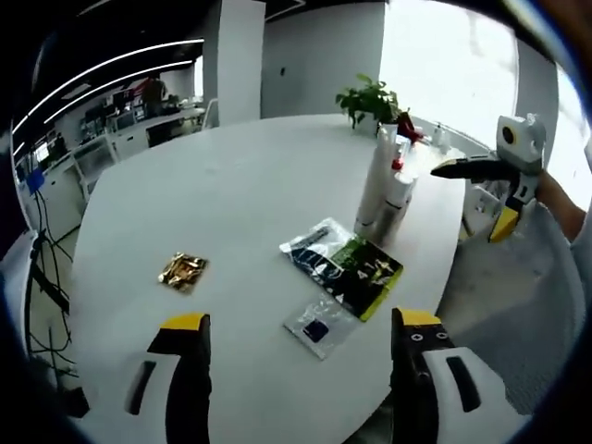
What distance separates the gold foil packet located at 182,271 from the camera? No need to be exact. Approx. 242 mm
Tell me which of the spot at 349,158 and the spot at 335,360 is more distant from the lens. The spot at 349,158
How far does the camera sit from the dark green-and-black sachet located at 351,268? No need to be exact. Approx. 267 mm
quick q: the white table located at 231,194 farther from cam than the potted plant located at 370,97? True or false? False
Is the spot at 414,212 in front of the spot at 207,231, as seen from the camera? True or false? False
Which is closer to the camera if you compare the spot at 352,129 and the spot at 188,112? The spot at 352,129
